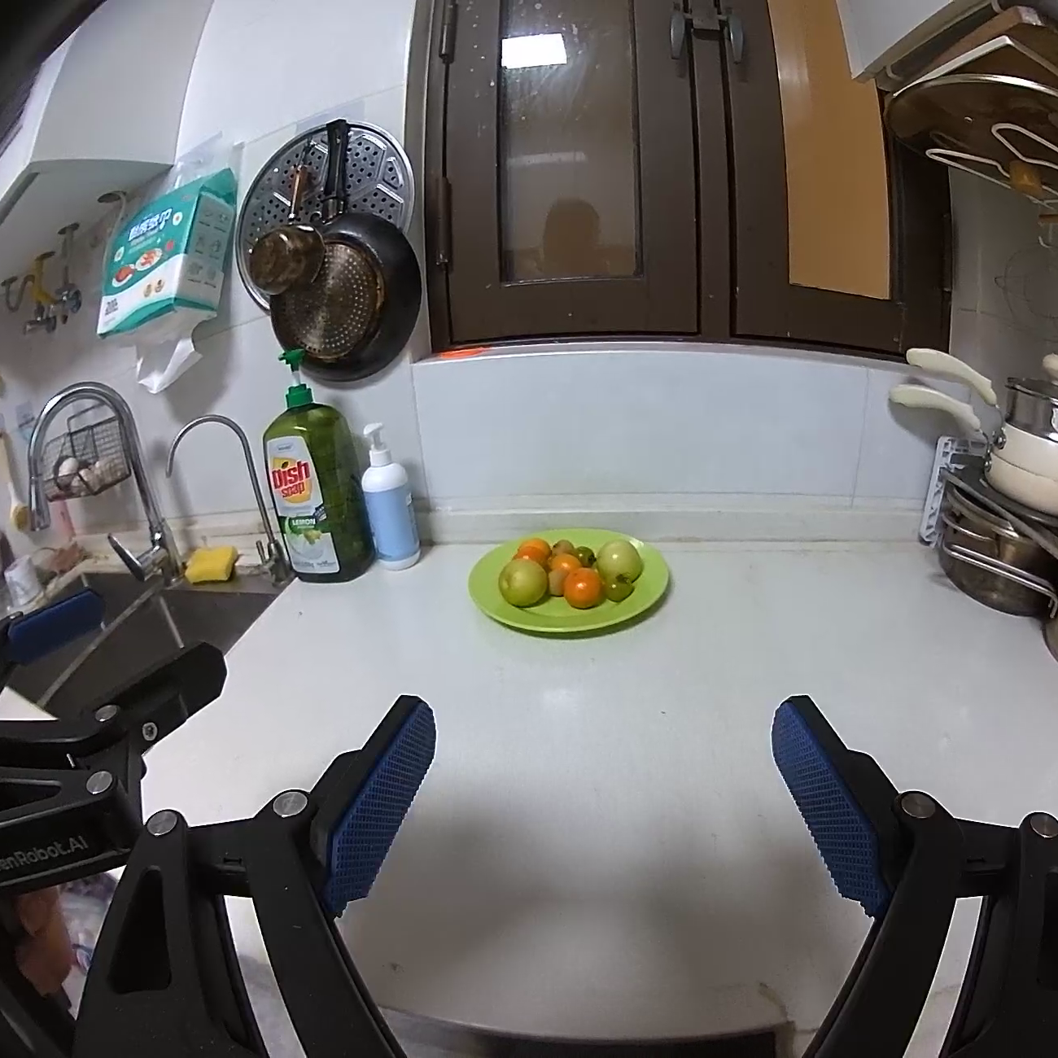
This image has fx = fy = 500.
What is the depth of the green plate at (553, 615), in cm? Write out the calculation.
Real span ≈ 21.7 cm
Edges: (469, 589), (668, 572)
Span in pixels = √((668 - 469)² + (589 - 572)²) = 200 px
Distance = focal length · real span / span in pixels = 500 · 21.7 / 200 = 54.2 cm
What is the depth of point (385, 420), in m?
0.600
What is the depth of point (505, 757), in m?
0.348
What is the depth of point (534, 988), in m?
0.193
